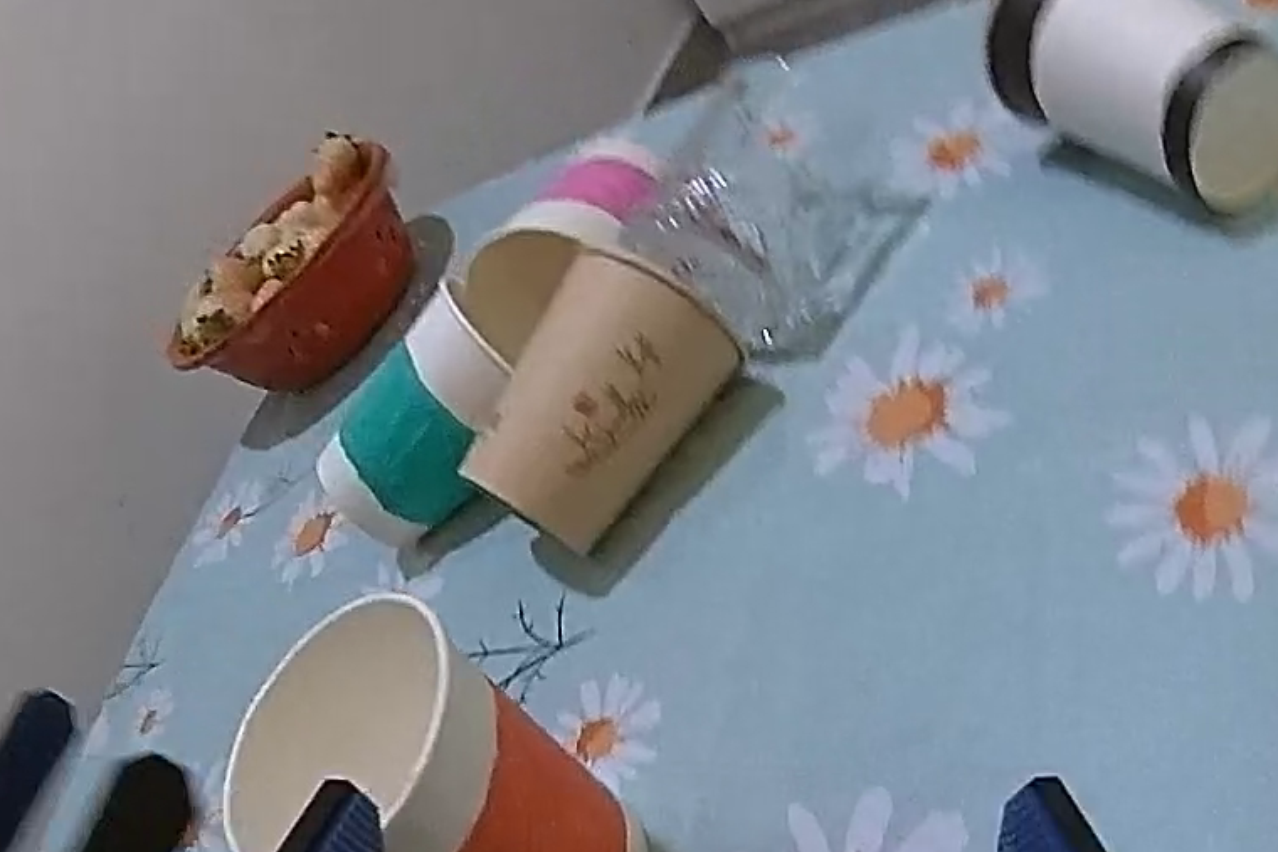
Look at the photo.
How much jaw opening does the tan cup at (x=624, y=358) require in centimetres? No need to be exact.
6 cm
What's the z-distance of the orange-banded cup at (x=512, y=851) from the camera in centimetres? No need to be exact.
22 cm
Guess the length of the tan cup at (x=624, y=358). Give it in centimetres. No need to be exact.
9 cm
